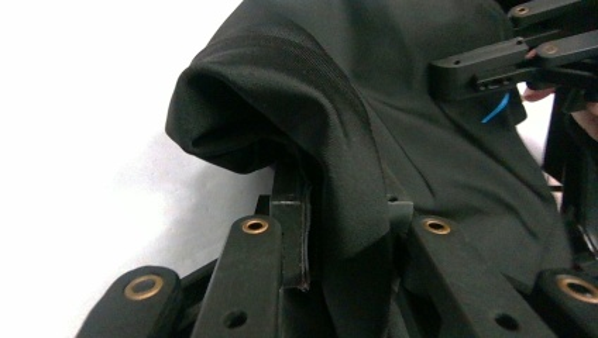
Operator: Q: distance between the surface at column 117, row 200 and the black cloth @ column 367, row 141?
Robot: 10.7cm
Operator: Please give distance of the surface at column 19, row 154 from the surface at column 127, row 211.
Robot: 4.8cm
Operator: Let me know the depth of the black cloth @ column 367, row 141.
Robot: 7.8cm
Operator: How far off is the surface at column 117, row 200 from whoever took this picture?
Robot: 12.7cm
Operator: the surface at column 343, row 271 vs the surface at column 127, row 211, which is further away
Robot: The surface at column 127, row 211
